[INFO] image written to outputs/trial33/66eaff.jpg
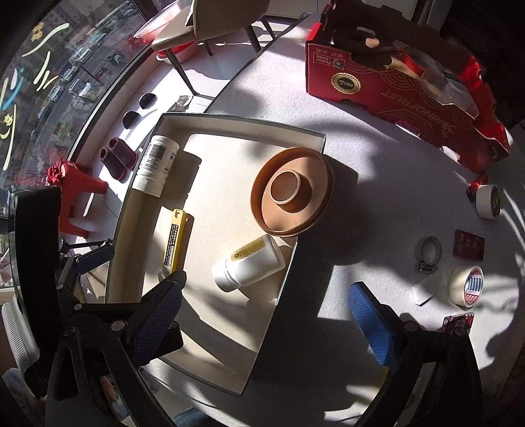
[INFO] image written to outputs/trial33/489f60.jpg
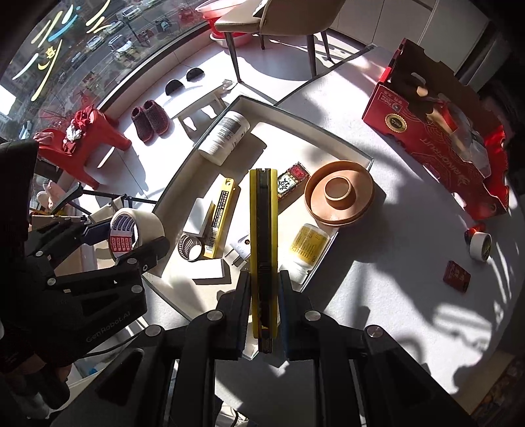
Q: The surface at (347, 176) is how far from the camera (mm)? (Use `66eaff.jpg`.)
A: 206
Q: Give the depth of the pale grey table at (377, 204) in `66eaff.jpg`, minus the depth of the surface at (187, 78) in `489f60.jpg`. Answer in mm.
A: -542
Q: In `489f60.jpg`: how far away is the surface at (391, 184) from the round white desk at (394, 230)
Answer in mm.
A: 66
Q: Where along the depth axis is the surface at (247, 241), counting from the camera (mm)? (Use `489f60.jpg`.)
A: 233
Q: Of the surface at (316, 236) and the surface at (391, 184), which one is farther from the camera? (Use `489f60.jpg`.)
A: surface at (391, 184)
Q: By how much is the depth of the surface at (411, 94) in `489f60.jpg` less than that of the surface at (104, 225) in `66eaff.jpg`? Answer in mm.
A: 652
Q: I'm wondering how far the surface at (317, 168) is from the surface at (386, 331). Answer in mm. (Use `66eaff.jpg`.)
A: 137
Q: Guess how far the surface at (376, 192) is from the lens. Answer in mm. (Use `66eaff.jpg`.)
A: 198
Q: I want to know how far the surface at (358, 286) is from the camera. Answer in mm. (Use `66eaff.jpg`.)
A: 102
